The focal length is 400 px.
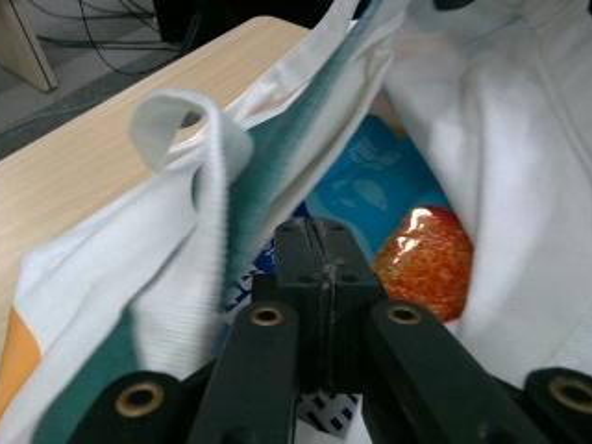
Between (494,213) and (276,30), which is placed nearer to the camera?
(494,213)

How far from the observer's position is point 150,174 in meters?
0.37

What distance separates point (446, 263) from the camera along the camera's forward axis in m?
0.21

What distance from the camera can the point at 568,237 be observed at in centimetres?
20.4

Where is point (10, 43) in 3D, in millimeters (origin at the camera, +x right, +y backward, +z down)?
(-1101, -1483, -687)

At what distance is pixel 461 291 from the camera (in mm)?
207

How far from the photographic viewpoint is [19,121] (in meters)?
1.45

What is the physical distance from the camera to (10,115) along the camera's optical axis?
1468 mm

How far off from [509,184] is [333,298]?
7.29 inches

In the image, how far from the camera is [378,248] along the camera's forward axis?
0.22 m

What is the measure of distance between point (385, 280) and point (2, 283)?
28.1 cm

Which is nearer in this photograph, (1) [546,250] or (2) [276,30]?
(1) [546,250]

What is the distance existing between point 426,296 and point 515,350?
4.6cm

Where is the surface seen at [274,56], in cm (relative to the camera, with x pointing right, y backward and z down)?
(-2.9, -52.2, -21.6)

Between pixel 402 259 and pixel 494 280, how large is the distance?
4.5 centimetres

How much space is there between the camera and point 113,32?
1797 millimetres

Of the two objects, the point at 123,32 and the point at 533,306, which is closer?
the point at 533,306

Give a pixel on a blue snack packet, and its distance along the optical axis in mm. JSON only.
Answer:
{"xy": [367, 185], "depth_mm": 244}
